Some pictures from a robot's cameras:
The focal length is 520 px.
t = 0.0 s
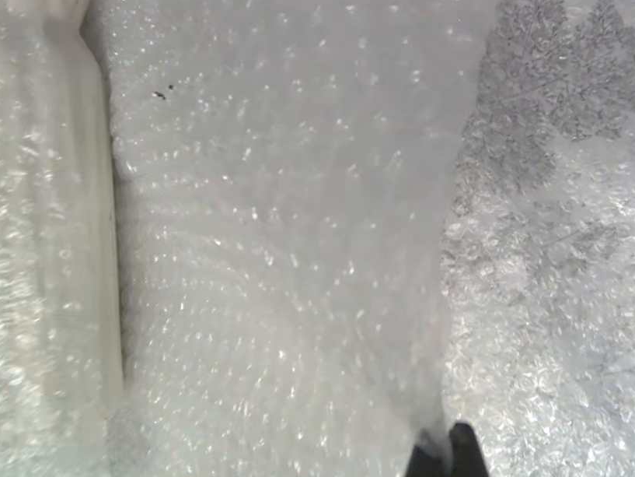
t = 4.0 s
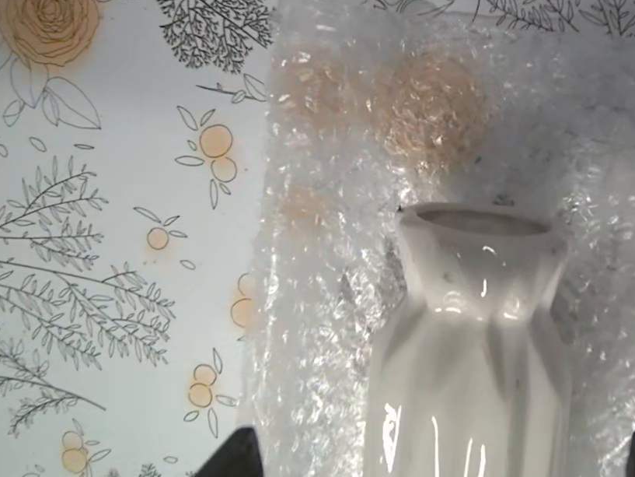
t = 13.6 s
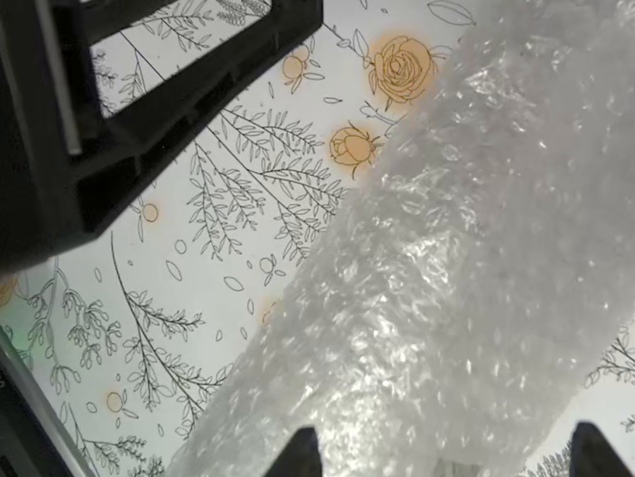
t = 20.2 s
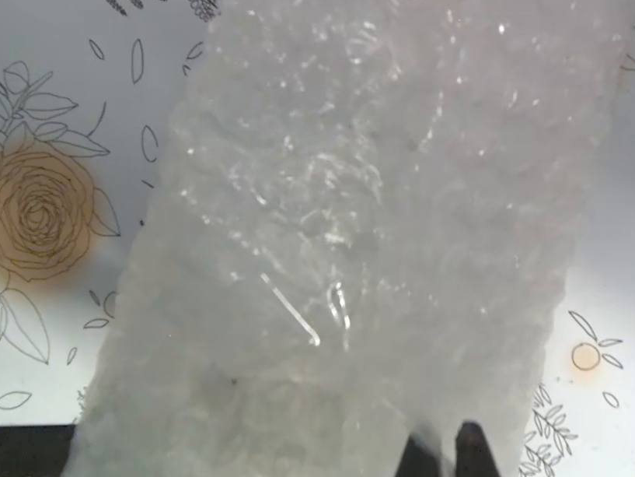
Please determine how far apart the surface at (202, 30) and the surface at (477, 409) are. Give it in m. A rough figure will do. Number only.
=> 0.14
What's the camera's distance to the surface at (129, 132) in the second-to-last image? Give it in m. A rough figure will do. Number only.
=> 0.11
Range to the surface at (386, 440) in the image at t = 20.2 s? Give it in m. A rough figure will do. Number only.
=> 0.14
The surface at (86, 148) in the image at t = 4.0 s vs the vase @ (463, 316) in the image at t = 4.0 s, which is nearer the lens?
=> vase @ (463, 316) in the image at t = 4.0 s
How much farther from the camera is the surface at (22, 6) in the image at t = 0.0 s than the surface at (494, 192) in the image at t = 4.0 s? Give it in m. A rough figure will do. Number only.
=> 0.06
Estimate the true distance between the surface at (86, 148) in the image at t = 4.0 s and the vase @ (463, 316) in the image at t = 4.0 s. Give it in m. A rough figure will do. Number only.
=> 0.16
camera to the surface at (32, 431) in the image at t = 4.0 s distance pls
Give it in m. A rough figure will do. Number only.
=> 0.26
